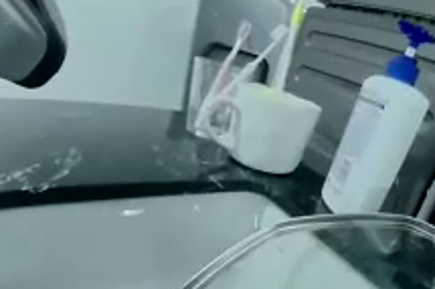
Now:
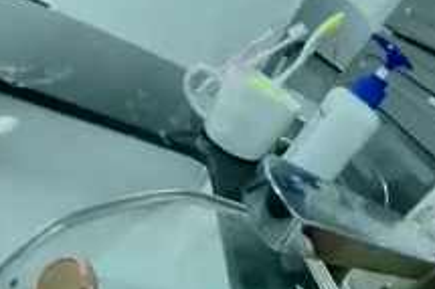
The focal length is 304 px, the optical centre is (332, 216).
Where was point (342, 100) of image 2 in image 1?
[386, 87]
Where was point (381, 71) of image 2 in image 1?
[409, 51]
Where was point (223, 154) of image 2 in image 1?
[267, 175]
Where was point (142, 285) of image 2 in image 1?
out of view
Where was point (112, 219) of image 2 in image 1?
[214, 283]
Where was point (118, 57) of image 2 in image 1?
[98, 121]
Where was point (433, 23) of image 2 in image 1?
out of view
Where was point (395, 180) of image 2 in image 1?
hidden
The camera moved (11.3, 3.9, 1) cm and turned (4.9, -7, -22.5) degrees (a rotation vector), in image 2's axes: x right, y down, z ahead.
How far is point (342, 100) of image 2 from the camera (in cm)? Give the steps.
In image 1: (386, 87)
Lens distortion: too large to triangulate
Depth by eye ≈ 25.2 cm
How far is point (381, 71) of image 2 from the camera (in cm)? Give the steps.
In image 1: (409, 51)
Lens distortion: too large to triangulate
Depth by eye ≈ 25.8 cm
